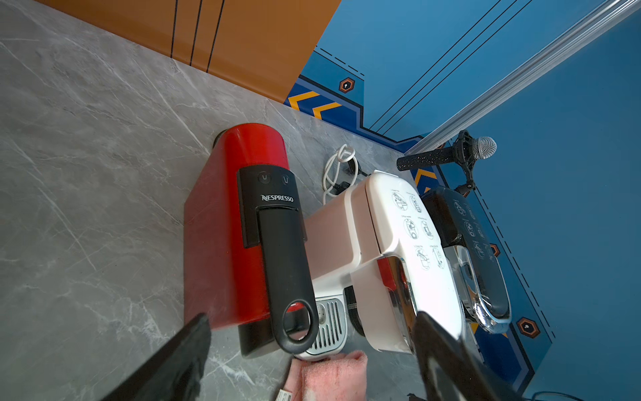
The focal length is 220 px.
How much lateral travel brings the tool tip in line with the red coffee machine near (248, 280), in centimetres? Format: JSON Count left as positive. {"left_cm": 5.4}
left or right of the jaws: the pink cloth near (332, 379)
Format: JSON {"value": "right"}
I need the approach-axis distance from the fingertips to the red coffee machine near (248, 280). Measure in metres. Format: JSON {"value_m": 0.074}
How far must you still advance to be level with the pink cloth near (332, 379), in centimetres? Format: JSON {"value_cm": 11.7}
